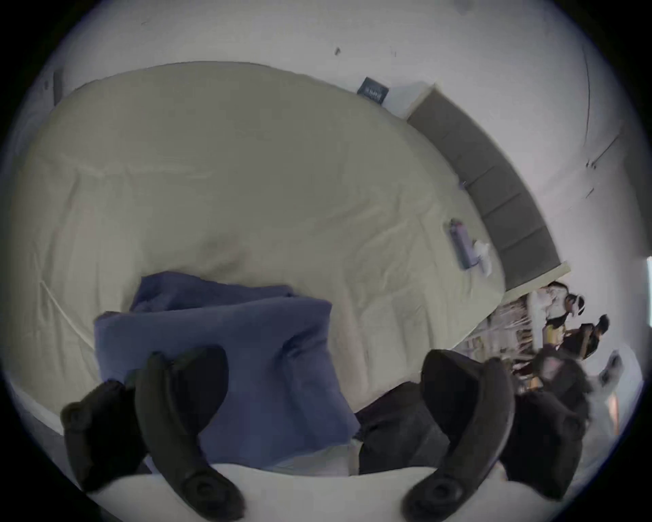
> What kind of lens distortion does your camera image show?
Wide fisheye curvature with dark corners
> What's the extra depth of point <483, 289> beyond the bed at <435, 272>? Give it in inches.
3.7
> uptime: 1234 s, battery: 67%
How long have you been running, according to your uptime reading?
1234 s
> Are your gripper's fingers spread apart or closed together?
Open, spread apart
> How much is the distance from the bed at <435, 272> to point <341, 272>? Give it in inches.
10.8
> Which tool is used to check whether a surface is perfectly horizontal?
A spirit level
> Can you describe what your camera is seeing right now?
A wide-angle view shows a bed with a pale greenish sheet and a grey headboard, with folded blue fabric and dark fabric near the black gripper fingers and some clutter off to the right.
